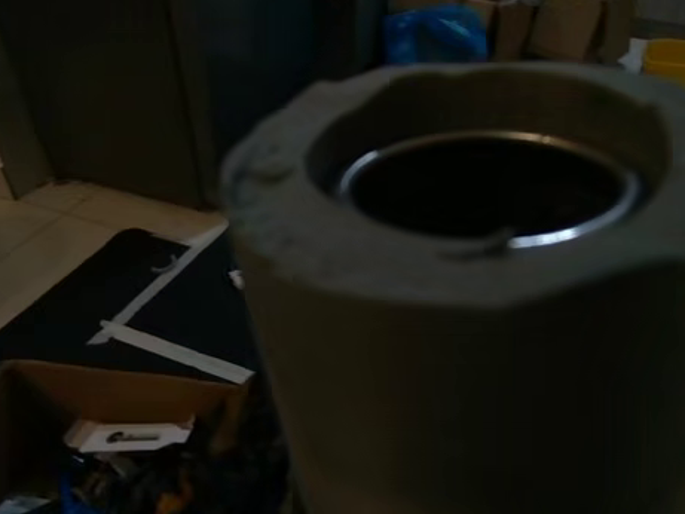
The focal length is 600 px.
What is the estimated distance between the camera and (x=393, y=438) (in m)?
0.069

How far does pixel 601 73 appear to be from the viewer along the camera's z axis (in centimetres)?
8.7

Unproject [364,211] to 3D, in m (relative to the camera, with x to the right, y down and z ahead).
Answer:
(0.004, -0.007, 0.092)

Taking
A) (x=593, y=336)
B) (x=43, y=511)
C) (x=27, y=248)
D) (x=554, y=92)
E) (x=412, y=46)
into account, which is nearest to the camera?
(x=593, y=336)

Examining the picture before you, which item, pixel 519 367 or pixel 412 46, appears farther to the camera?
pixel 412 46

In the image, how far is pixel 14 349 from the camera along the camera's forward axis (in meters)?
1.156

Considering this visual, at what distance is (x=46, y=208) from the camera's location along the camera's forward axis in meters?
1.527

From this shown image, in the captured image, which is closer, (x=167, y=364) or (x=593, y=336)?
(x=593, y=336)

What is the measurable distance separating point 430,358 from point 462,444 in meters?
0.013

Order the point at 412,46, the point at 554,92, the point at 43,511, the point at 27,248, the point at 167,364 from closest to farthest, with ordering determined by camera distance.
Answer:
the point at 554,92 < the point at 43,511 < the point at 167,364 < the point at 27,248 < the point at 412,46

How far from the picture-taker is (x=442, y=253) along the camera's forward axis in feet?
0.205

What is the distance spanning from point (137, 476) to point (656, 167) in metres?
0.881

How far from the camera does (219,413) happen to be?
836mm

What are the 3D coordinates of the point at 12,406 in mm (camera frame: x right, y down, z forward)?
(-474, 217, 911)

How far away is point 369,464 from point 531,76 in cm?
6.0

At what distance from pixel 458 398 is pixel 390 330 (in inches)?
0.43

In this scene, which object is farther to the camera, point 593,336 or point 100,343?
point 100,343

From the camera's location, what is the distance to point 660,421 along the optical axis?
0.067 m

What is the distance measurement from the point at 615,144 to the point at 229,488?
71.0cm

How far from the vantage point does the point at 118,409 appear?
3.010 ft

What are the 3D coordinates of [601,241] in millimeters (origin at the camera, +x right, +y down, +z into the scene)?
(26, -2, 59)

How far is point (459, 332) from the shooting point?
0.058 m

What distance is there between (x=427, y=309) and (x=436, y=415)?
14mm
